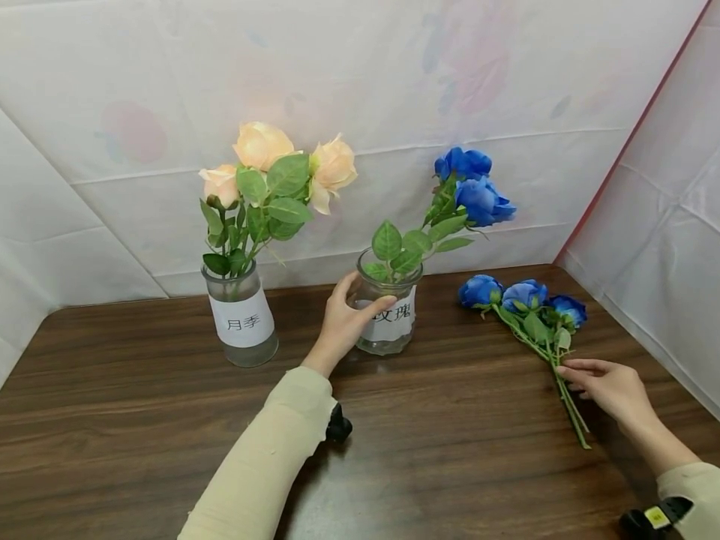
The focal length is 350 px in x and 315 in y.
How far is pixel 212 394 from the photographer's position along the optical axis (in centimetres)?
50.1

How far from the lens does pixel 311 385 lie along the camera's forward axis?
1.297ft

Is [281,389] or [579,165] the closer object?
[281,389]

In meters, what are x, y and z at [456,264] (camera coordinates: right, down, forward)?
(0.195, -0.013, 0.740)

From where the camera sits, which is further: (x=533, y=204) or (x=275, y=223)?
(x=533, y=204)

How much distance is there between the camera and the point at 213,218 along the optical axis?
15.93 inches

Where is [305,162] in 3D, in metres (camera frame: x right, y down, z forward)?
(-0.061, -0.129, 0.382)

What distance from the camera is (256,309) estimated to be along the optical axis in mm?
472

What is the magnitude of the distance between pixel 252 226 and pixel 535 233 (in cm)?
54.1

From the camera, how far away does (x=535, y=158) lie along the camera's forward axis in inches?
22.21

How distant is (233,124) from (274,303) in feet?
1.114

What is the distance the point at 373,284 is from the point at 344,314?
0.195 ft

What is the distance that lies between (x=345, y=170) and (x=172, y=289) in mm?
439

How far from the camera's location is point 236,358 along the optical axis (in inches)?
21.54

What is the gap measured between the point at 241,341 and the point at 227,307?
7.6cm

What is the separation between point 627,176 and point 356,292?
506 mm

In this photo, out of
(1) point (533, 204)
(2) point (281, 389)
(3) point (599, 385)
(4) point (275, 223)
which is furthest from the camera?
(1) point (533, 204)

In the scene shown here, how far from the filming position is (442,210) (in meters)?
0.477

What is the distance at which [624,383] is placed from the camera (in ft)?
1.545

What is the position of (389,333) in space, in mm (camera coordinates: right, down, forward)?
(42, 103, 523)

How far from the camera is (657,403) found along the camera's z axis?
1.794 feet

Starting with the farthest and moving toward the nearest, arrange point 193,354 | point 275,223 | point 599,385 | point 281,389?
point 193,354 > point 599,385 > point 275,223 > point 281,389

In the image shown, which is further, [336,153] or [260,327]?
[260,327]
